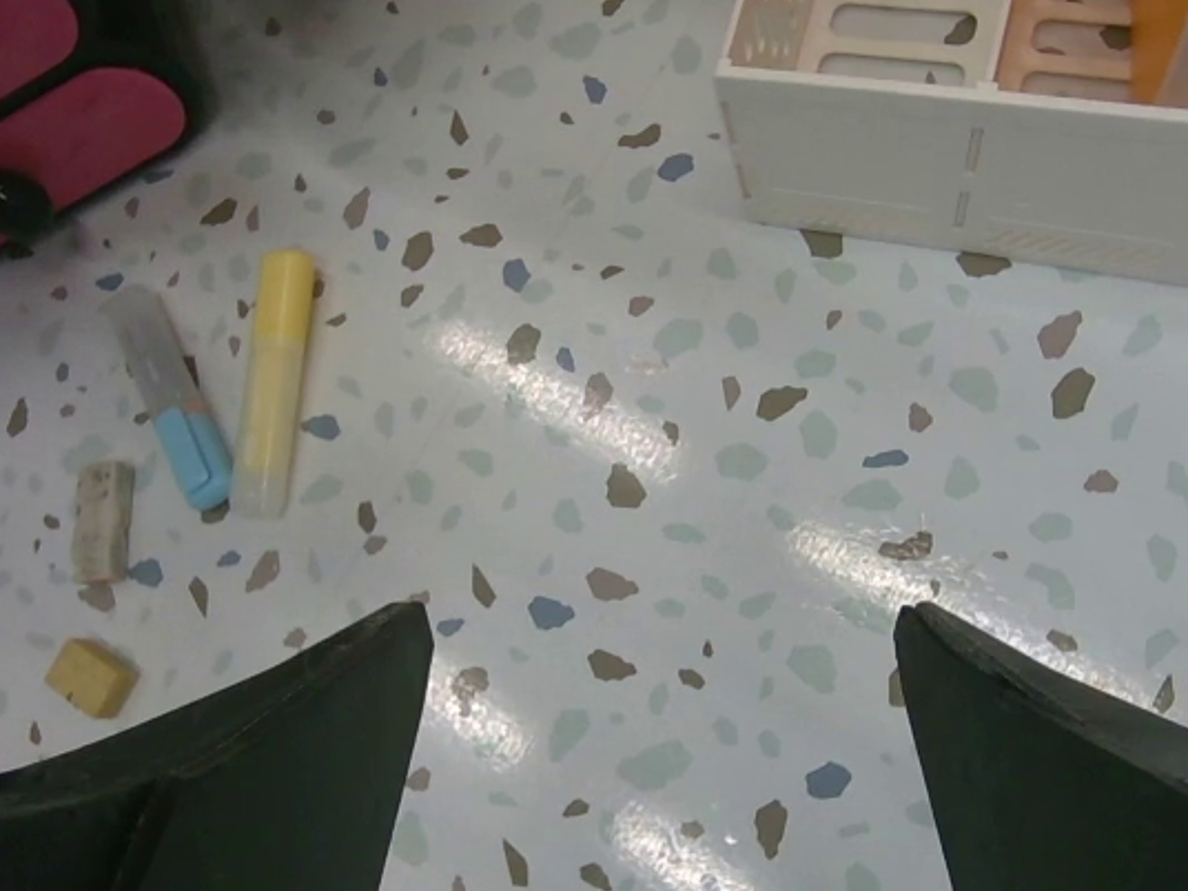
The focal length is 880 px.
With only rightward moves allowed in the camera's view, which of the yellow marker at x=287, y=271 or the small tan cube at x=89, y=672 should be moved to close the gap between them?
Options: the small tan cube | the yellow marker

the small tan cube

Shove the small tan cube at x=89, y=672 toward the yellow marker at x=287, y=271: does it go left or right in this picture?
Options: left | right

right

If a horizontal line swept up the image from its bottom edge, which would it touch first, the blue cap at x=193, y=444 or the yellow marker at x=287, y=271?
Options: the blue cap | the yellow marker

the blue cap

